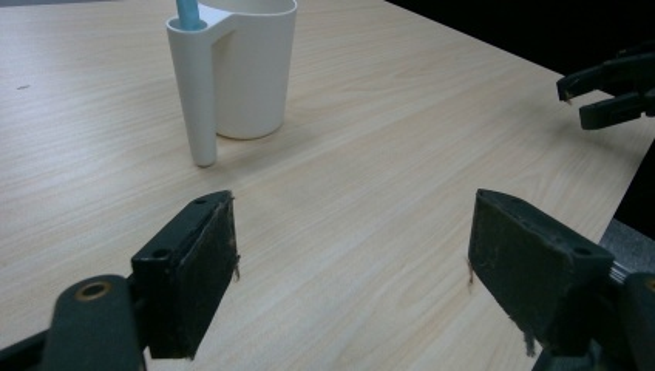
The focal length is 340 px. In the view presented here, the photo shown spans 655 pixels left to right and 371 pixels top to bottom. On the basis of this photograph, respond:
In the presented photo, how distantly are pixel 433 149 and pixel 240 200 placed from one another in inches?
7.17

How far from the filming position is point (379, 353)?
166 millimetres

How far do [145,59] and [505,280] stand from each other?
0.385 meters

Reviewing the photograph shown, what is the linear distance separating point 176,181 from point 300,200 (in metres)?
0.085

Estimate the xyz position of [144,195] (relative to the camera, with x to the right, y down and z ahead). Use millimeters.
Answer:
(-118, 6, 214)

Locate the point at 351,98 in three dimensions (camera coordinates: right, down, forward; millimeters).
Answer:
(25, -92, 354)

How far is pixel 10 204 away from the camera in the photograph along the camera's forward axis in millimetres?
194

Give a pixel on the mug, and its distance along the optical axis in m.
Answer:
(252,70), 0.229 m

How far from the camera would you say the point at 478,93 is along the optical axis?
0.416 metres

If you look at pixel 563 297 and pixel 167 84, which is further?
pixel 167 84

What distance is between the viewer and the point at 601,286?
64mm

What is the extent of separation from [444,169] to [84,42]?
390 millimetres

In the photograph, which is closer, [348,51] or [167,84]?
[167,84]

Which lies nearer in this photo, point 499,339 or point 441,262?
point 499,339

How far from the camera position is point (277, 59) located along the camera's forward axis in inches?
9.30

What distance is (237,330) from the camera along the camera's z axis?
0.535 ft

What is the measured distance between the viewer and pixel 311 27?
1.629 ft

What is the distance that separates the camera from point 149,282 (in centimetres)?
6.4

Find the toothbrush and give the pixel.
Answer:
(187, 13)
